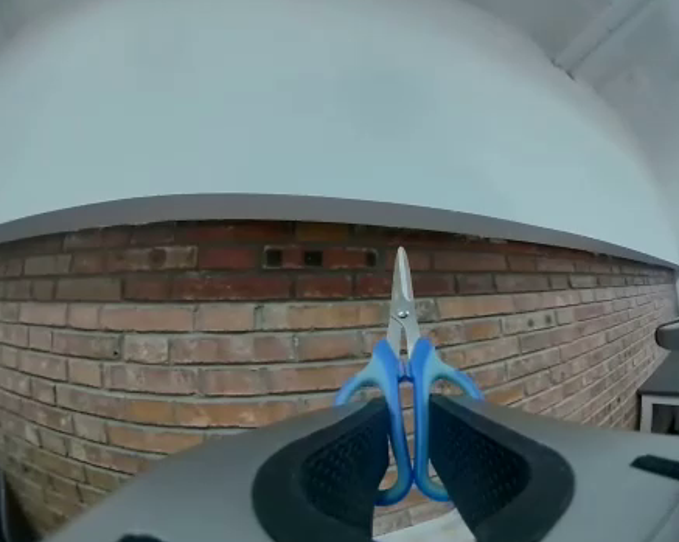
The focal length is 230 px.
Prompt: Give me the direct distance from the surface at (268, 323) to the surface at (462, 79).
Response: 0.80 m

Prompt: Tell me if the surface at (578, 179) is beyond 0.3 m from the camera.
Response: yes

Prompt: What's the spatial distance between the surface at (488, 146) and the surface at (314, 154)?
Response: 0.40 m

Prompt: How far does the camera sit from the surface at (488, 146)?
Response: 0.44 m

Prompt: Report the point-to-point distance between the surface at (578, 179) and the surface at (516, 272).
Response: 0.43 m

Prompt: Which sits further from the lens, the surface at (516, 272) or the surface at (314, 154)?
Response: the surface at (516, 272)

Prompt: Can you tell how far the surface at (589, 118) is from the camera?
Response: 0.69 m

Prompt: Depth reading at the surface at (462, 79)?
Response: 0.51 m

